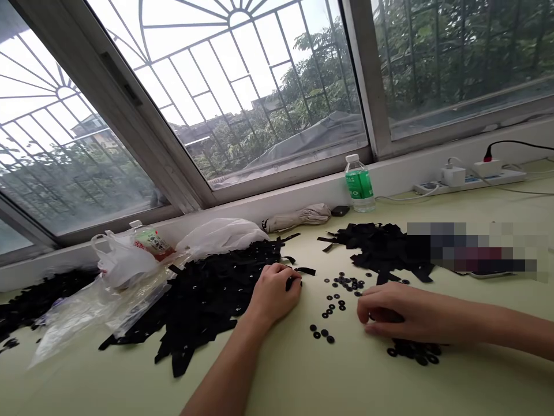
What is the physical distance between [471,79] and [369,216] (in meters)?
1.320

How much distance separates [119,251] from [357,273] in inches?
24.36

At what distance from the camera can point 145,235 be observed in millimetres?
578

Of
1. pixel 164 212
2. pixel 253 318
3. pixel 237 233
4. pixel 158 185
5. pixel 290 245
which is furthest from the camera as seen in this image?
pixel 164 212

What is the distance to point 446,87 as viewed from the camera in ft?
3.626

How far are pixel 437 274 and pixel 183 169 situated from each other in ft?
2.542

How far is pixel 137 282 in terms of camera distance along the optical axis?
48.9cm

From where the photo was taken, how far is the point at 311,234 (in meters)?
0.550

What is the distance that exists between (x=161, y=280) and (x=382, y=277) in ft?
1.725

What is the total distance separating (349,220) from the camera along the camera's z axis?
56.7cm

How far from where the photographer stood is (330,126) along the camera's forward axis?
2.620 ft

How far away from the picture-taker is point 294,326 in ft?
0.946

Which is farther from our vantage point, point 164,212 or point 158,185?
point 164,212

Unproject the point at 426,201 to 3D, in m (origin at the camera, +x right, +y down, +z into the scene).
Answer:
(0.429, -0.024, 0.562)

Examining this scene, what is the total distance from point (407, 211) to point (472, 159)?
0.862 feet

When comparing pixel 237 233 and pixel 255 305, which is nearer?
pixel 255 305

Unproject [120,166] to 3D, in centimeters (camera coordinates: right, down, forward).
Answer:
(-606.3, -211.1, 671.1)

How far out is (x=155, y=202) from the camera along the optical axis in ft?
2.608

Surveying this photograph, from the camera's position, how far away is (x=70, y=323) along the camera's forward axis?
42.4cm

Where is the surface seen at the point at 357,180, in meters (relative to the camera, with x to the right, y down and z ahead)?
(0.226, -0.103, 0.539)

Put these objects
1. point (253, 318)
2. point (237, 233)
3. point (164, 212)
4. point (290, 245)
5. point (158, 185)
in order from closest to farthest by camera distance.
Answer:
point (253, 318)
point (290, 245)
point (237, 233)
point (158, 185)
point (164, 212)

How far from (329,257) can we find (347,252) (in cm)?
4.1
